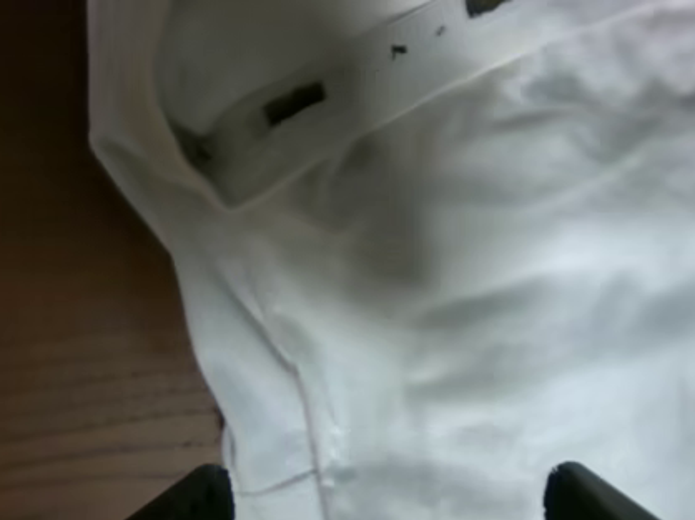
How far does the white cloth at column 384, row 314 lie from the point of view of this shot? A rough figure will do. 16 cm
